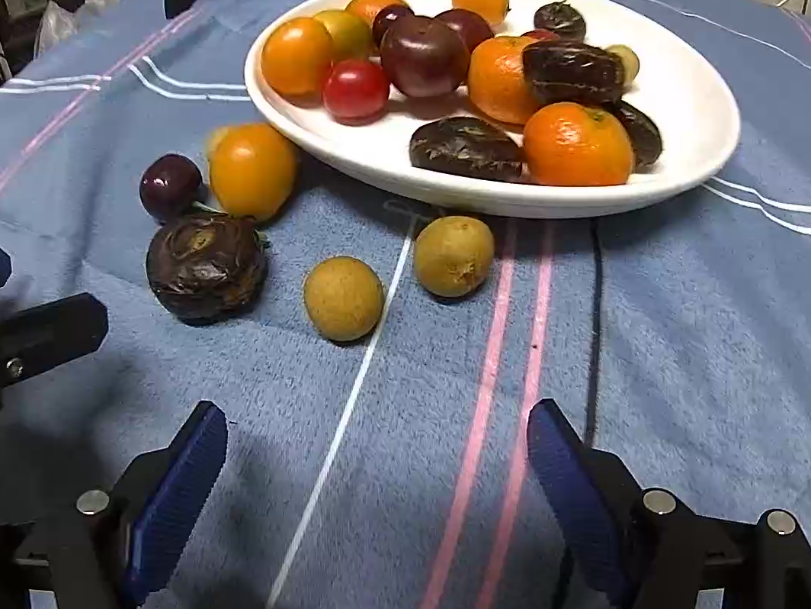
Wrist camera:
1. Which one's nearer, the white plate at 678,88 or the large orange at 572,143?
large orange
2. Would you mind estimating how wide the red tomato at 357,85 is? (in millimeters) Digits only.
30
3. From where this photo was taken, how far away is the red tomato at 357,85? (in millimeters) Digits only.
195
